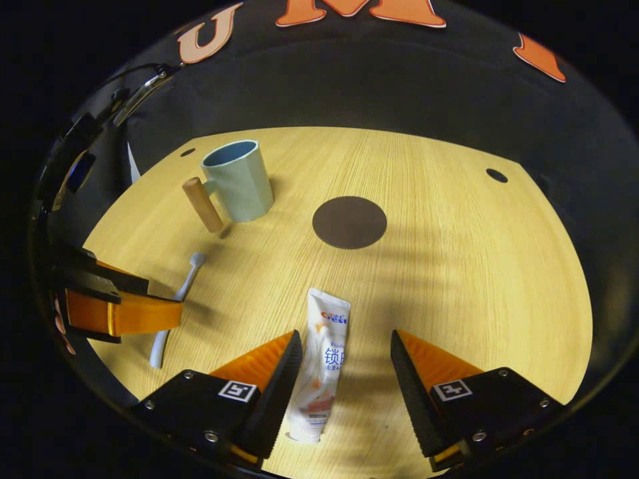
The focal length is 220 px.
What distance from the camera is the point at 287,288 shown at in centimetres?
19.2

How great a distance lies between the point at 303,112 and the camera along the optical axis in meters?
0.417

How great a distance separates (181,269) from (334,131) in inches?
16.56

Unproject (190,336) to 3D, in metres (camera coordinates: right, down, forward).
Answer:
(-0.134, 0.108, 0.165)

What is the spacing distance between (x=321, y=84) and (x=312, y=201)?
0.321 meters

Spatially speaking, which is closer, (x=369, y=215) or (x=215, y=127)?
(x=369, y=215)

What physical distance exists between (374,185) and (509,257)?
209 mm

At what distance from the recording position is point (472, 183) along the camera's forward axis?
270 mm

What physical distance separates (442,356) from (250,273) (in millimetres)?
187

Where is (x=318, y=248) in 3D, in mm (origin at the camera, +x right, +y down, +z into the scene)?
(-1, 10, 218)

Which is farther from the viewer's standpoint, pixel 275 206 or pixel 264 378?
pixel 275 206

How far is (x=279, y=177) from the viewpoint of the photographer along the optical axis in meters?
0.311

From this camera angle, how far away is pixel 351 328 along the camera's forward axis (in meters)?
0.161

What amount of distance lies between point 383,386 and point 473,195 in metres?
0.303

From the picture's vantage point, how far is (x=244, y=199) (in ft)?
0.740

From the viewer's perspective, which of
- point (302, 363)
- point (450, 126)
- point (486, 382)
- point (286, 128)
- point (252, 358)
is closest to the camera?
point (486, 382)

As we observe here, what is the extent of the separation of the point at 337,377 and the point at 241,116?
2.112ft

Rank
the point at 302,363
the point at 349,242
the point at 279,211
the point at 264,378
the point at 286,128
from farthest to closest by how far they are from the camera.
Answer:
the point at 286,128
the point at 279,211
the point at 349,242
the point at 302,363
the point at 264,378

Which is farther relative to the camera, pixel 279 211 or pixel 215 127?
pixel 215 127

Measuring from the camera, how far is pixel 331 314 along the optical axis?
0.161 meters

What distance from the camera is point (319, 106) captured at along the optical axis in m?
0.389

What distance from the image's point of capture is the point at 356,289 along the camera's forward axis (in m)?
0.184

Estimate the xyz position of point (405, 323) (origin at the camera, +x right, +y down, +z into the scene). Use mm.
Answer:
(72, 81, 156)
